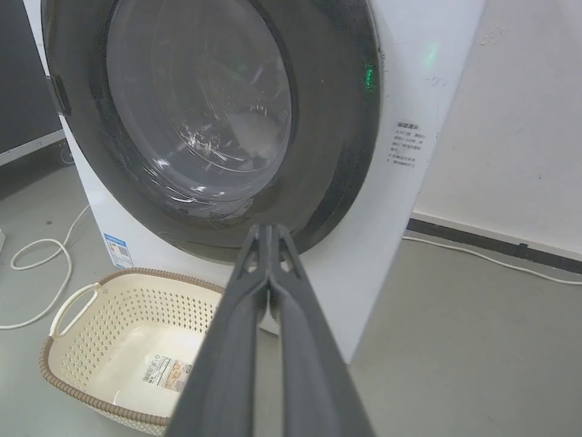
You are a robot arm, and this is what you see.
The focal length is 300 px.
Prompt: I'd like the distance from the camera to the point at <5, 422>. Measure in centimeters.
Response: 44.4

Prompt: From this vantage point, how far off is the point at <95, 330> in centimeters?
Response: 52.1

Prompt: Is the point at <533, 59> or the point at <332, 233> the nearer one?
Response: point at <332, 233>

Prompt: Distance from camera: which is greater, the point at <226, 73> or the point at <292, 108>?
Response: point at <226, 73>

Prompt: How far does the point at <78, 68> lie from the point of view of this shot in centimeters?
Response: 39.2

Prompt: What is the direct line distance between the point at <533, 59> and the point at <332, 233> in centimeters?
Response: 62.9

